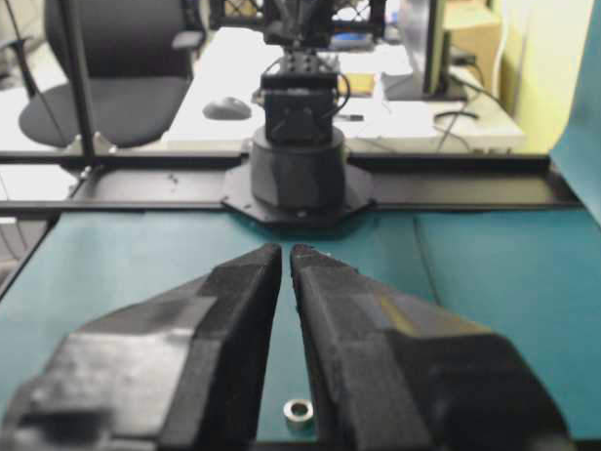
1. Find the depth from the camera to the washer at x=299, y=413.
50 centimeters
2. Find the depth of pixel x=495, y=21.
208 centimeters
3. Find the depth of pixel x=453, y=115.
115 centimeters
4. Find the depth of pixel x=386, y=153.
91 centimeters
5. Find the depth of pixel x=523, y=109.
202 centimeters
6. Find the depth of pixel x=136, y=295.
63 centimeters
